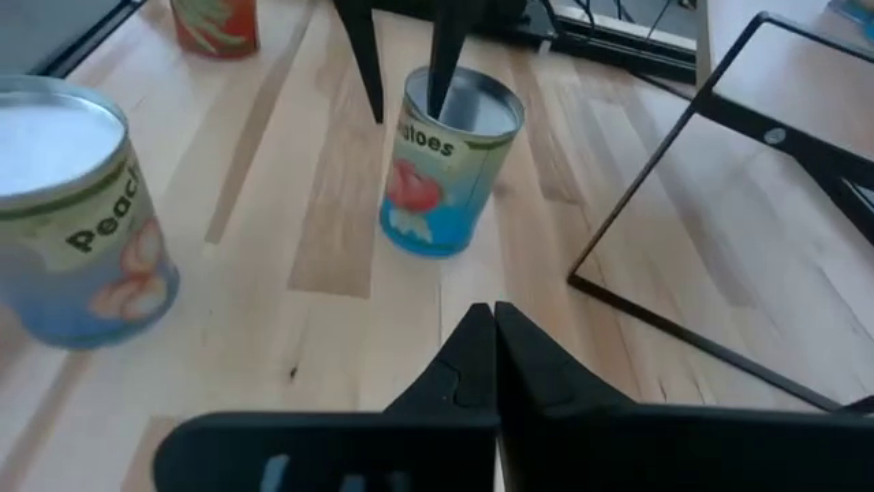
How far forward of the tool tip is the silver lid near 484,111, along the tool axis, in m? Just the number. 0.158
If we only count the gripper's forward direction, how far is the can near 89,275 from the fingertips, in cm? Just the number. 6.5
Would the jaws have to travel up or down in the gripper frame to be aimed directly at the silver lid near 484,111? up
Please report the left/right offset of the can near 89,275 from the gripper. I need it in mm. left: 152
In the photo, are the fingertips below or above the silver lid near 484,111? below
